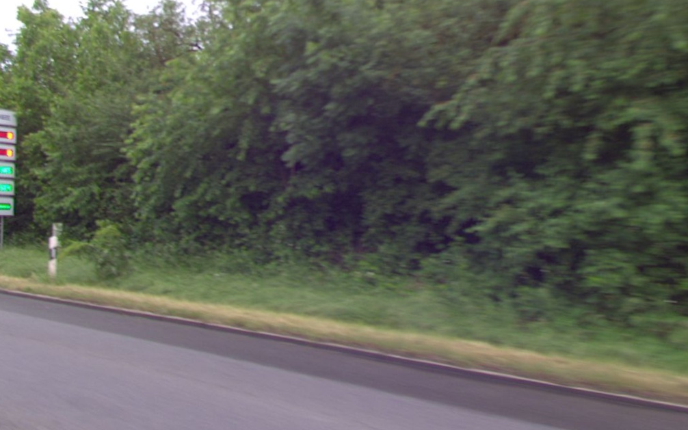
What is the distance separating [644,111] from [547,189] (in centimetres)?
219

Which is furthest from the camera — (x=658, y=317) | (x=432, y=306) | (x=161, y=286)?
(x=161, y=286)

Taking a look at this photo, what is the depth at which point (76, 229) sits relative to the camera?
19.3m

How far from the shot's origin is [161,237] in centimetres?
1722

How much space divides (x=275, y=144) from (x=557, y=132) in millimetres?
6481

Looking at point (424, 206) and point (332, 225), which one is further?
point (332, 225)

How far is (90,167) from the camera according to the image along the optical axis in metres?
19.3

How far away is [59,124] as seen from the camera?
1900cm

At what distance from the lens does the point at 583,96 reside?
33.0 feet

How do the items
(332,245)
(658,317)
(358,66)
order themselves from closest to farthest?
(658,317) < (358,66) < (332,245)

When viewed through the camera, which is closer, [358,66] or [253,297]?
[253,297]

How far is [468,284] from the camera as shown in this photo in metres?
10.9

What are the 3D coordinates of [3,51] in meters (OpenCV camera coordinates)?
(-11.45, -5.34, 22.31)

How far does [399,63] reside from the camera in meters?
12.6

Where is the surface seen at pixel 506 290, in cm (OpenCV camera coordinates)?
(250, 114, 1074)

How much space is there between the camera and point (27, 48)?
904 inches

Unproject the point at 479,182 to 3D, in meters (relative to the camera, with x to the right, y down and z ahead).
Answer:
(2.37, -0.56, 12.07)

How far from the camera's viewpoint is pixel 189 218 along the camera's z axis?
53.5 ft

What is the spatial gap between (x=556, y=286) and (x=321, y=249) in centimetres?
563

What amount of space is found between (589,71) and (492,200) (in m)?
2.59

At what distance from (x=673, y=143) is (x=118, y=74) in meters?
18.8

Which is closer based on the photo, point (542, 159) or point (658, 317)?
point (658, 317)

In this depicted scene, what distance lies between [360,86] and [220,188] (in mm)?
5091
